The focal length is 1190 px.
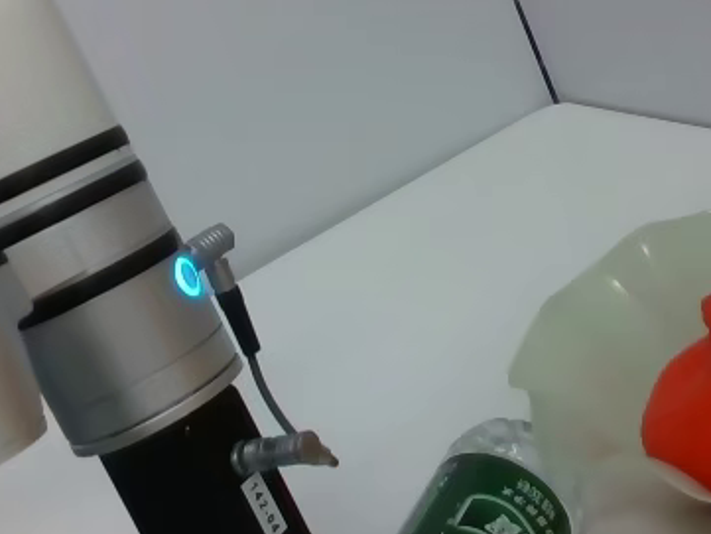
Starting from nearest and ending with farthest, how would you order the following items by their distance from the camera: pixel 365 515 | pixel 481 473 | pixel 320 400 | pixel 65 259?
pixel 65 259 < pixel 481 473 < pixel 365 515 < pixel 320 400

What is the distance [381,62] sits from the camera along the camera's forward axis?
3.119 feet

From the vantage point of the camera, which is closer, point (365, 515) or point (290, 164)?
point (365, 515)

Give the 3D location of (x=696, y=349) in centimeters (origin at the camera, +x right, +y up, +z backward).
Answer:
(13.7, -3.3, -47.9)

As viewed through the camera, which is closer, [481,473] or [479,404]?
[481,473]

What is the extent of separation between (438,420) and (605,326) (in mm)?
116

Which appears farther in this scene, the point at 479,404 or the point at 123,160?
the point at 479,404

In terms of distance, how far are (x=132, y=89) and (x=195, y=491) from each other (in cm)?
57.9

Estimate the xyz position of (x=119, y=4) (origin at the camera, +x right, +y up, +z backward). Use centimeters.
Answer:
(-17.2, 19.1, -86.9)

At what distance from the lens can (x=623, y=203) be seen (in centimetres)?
77.0

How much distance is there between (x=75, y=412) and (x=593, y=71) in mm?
662

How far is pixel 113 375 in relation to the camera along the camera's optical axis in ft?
1.141

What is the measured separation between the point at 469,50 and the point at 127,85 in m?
0.282

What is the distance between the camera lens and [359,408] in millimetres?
681

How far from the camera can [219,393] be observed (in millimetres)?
363

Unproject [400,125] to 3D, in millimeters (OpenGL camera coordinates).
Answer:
(37, 116, -970)

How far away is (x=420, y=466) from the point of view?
0.602 metres

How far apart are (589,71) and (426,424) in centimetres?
40.9

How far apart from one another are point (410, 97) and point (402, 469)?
0.434m

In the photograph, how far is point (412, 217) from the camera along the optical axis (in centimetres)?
90.6

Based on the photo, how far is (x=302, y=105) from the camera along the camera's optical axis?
937 millimetres

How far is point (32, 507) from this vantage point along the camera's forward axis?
0.751 meters

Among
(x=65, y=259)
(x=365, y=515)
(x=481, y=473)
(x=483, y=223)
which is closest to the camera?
(x=65, y=259)
